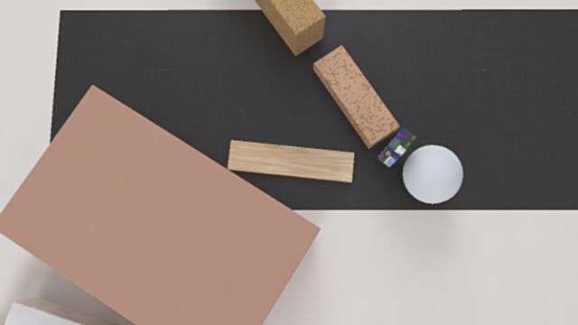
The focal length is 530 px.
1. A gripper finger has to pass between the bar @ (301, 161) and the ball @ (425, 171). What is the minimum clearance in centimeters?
4.7cm
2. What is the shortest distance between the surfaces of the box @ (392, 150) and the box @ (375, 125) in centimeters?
0.6cm
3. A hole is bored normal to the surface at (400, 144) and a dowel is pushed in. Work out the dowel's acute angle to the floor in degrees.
90 degrees
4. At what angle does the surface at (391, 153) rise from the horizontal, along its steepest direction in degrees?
89 degrees
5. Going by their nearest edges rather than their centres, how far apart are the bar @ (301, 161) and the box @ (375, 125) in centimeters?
1.5cm
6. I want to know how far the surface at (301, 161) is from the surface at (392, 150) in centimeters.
9.4cm
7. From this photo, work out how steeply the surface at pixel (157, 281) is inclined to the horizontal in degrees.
0 degrees
